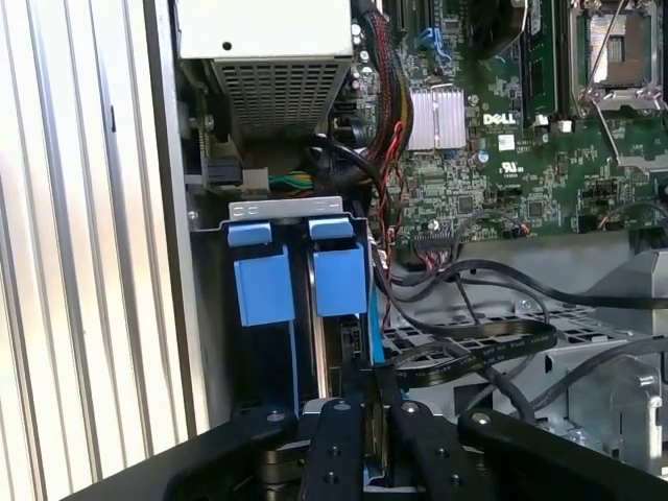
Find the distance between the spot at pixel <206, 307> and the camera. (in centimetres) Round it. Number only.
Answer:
16
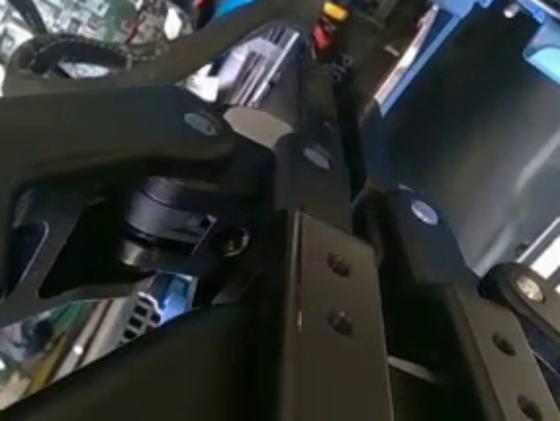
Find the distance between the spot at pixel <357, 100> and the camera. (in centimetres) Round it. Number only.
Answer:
15
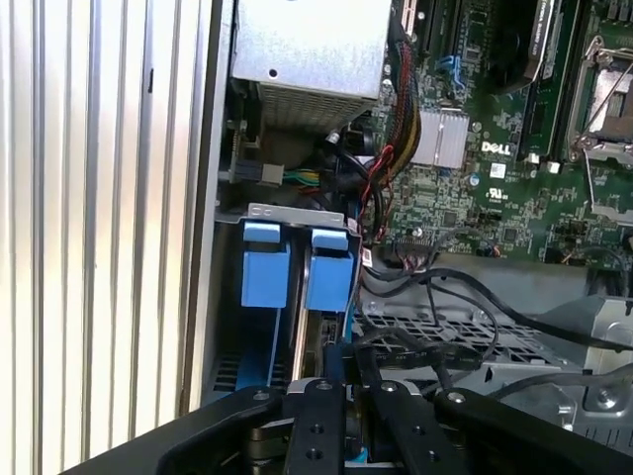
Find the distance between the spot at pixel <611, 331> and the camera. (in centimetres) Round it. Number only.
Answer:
27
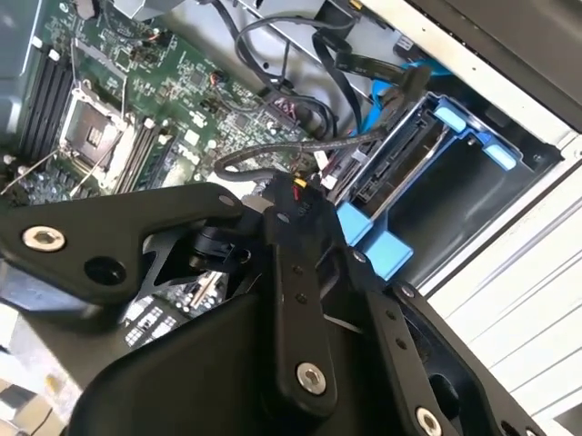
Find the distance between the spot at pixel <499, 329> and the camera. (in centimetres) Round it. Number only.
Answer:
38
